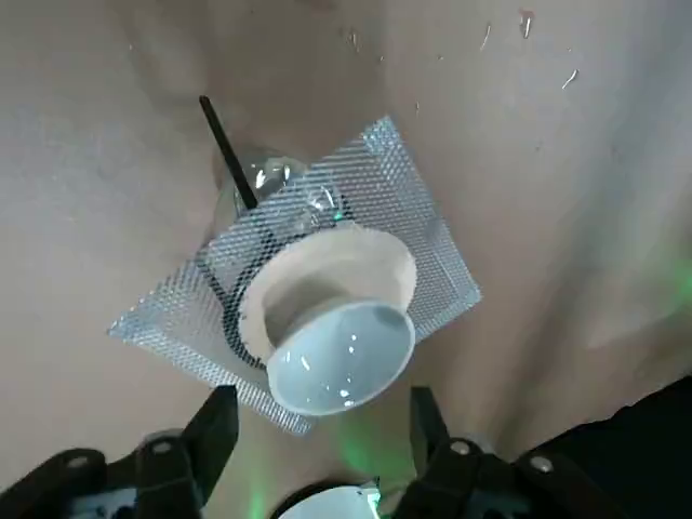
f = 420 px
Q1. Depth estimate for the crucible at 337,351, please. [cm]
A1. 17.5 centimetres.

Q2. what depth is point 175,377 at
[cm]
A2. 35.3 centimetres.

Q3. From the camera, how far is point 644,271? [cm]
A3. 58.1 centimetres.

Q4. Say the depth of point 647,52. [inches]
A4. 13.8 inches.

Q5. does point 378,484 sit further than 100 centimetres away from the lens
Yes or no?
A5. No.

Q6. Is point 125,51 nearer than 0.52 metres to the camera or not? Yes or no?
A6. Yes.

